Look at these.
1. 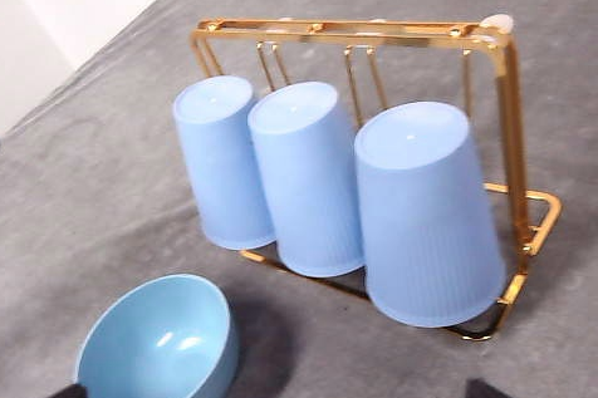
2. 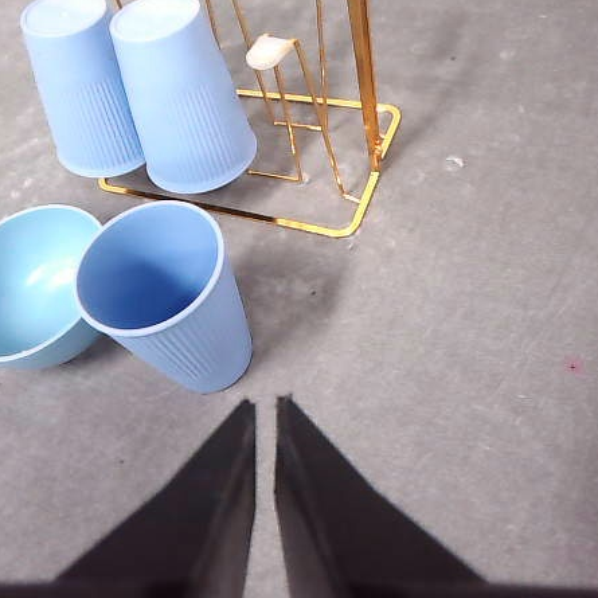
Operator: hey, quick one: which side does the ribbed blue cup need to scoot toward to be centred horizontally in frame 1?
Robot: left
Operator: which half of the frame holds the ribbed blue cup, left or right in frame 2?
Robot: left
